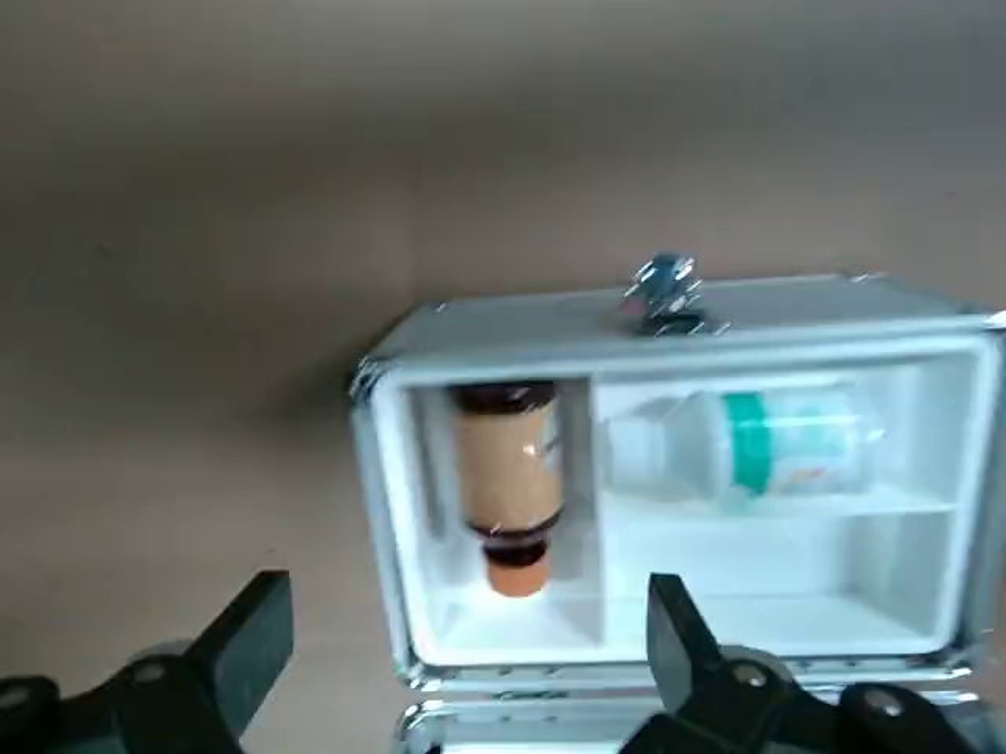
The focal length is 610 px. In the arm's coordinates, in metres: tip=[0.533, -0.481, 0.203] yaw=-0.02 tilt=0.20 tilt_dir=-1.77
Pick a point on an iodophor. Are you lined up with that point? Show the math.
Iodophor: pixel (513, 462)
Spot straight below the gripper: (495, 448)
Error right in the picture: about 0.007 m
Error up in the picture: about -0.006 m
Picture right, in the arm's axes = (cos(yaw), sin(yaw)) = (cos(-0.02), sin(-0.02)) = (1.000, -0.020)
Picture up, in the arm's axes = (-sin(yaw), cos(yaw)) = (0.020, 1.000)
Move = error right * picture right + error up * picture up = 0.007 * (1.000, -0.020) + (-0.006) * (0.020, 1.000) = (0.007, -0.006) m
New position = tip + move = (0.533, -0.481) + (0.007, -0.006) = (0.540, -0.487) m
Length of the move = sqrt(0.007^2 + (-0.006)^2) = 0.009 m
Lined up (within 0.02 m)? 0.009 < 0.02, so yes
